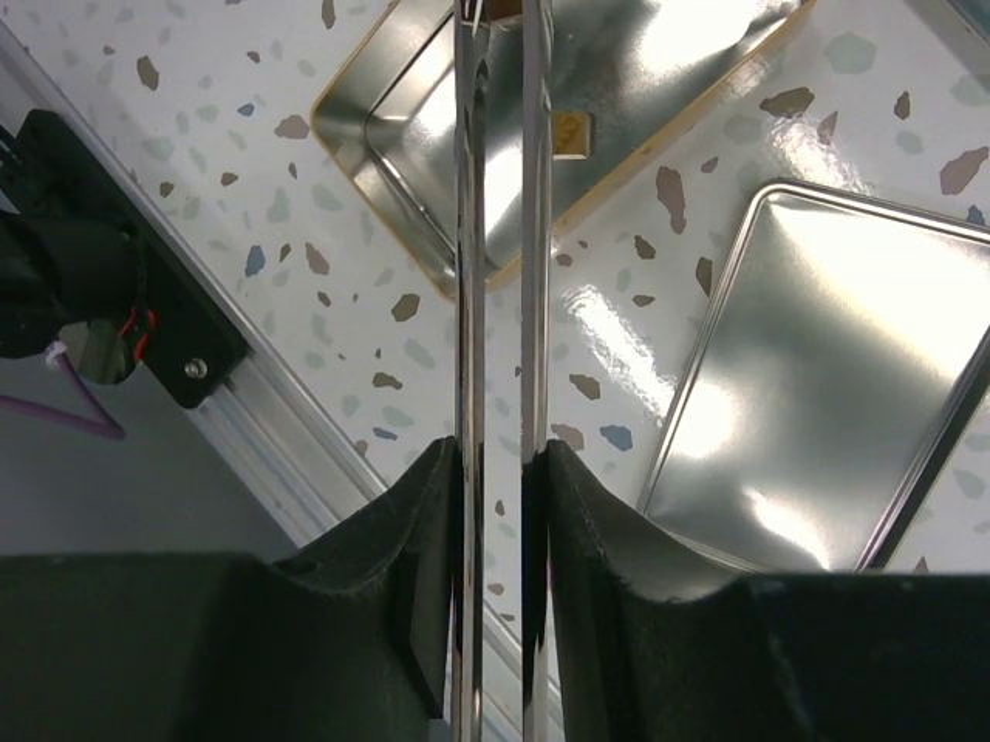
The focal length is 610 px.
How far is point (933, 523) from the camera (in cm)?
28.6
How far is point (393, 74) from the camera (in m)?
0.296
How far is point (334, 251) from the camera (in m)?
0.346
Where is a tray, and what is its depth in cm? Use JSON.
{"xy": [832, 385], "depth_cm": 28.3}
